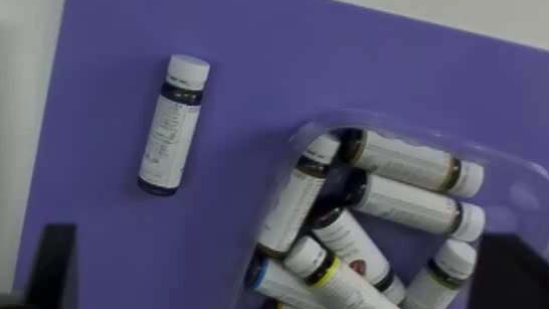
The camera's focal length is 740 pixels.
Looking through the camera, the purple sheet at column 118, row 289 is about 462mm away.
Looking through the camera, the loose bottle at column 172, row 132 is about 403mm away.
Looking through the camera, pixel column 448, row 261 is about 454mm away.
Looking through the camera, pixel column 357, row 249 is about 448mm away.
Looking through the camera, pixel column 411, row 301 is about 467mm away.
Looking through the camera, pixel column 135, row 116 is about 421mm away.
